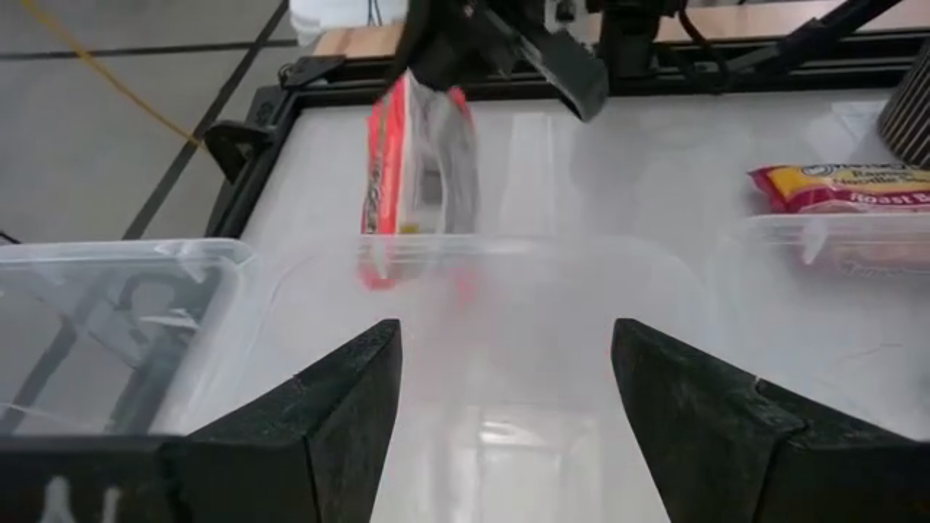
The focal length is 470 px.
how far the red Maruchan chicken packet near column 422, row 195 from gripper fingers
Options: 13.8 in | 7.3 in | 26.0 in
7.3 in
